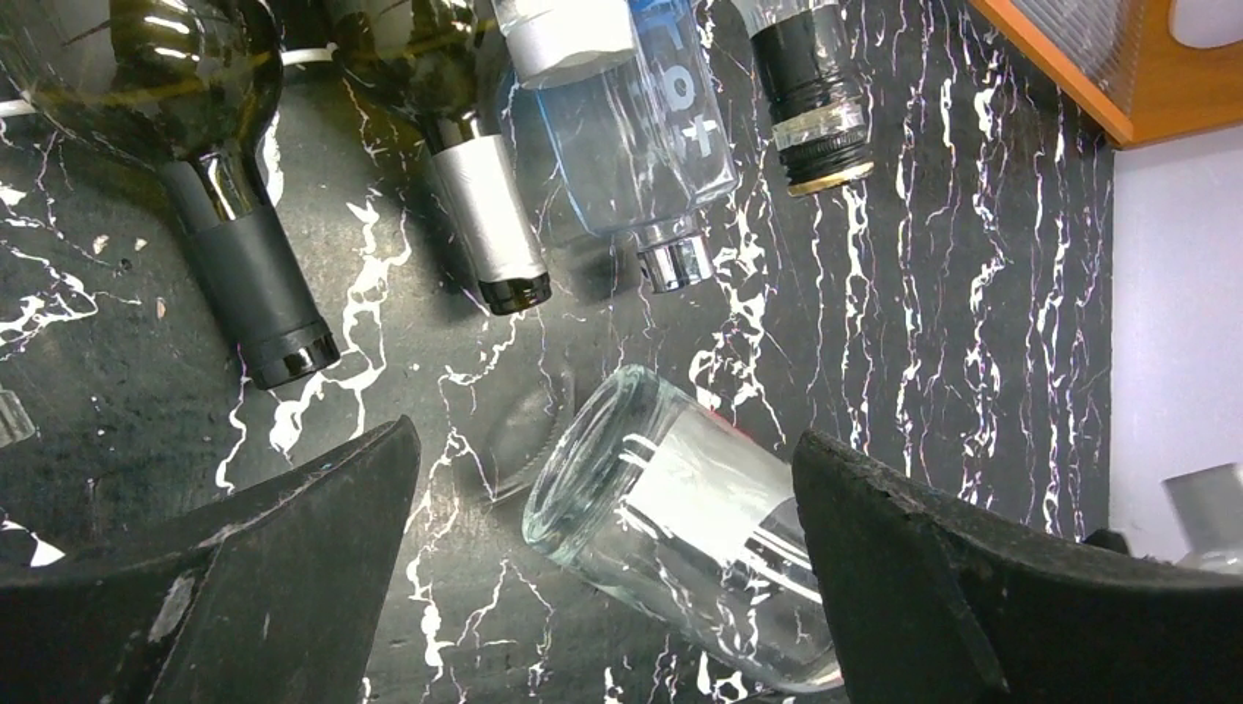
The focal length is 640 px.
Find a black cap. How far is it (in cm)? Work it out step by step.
Location: (515, 294)
Edges: (486, 299), (551, 290)
Apparent size = √((551 - 486)² + (299 - 290)²) = 66 px
Physical size ≈ 2.7 cm
Distance from the camera = focal length · physical size / apparent size = 640 · 2.7 / 66 = 26.2 cm
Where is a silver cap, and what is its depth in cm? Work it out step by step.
Location: (675, 260)
Edges: (646, 274), (708, 253)
Apparent size = √((708 - 646)² + (274 - 253)²) = 65 px
Physical size ≈ 3.0 cm
Distance from the camera = focal length · physical size / apparent size = 640 · 3.0 / 65 = 29.5 cm
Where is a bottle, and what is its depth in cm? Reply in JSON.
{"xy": [148, 74], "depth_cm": 18.1}
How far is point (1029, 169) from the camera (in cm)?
55.0
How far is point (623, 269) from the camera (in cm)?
34.1
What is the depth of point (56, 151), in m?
0.220
